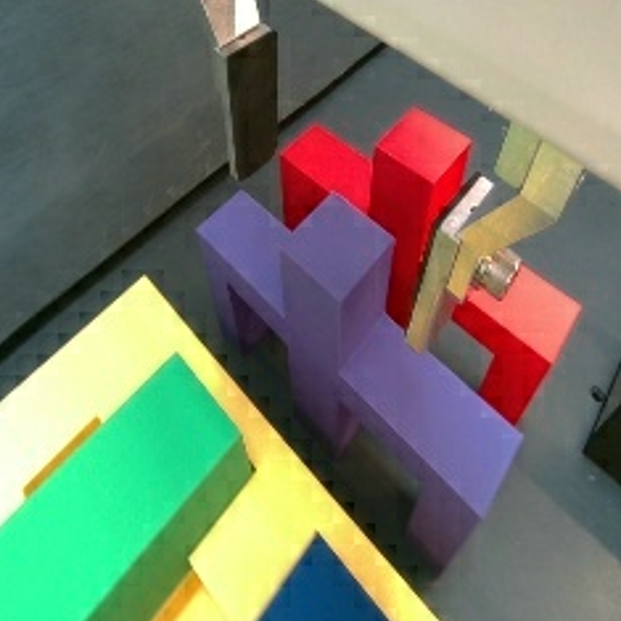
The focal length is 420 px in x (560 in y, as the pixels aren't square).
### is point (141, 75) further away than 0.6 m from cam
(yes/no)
No

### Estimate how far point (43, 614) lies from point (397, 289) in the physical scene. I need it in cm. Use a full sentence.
The direct distance between point (397, 289) and point (43, 614) works out to 17.0 cm.

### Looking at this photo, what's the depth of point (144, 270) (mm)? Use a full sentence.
Seen from the camera, point (144, 270) lies at a depth of 283 mm.

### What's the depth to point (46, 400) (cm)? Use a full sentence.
In this image, the depth of point (46, 400) is roughly 17.3 cm.

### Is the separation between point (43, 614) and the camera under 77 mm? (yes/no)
No

